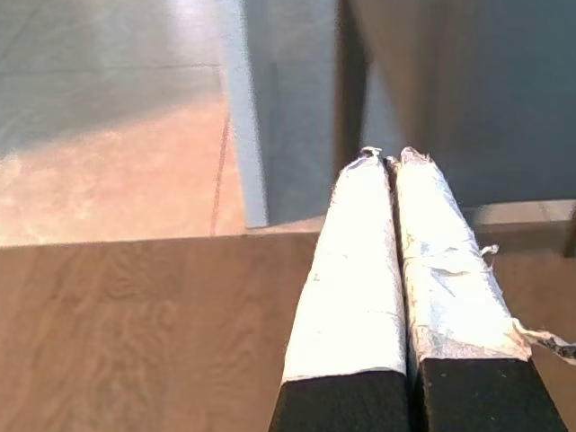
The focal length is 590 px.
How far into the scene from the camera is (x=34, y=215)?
1093 millimetres

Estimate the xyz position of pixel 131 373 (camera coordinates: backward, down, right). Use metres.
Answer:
(-0.859, 0.224, -0.219)

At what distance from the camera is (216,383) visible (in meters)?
0.837

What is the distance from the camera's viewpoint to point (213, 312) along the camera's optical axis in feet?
3.033

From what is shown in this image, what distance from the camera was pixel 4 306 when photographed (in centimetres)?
96.1

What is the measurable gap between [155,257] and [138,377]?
0.223 metres

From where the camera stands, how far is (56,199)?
3.659 feet

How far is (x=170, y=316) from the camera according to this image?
36.44 inches

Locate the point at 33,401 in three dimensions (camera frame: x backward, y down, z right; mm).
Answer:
(-842, 256, -348)

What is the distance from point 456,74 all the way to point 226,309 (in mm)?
705

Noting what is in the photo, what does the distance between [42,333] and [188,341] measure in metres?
0.224

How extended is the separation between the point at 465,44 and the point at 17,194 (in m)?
1.053

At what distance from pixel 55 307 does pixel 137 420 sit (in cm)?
25.5

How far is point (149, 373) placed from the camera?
85.6 centimetres

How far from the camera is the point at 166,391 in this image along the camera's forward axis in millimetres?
836

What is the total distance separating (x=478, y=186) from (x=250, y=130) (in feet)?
1.941

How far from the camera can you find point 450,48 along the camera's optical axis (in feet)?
0.871

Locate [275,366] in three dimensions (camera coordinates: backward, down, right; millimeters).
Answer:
(-861, 220, -15)
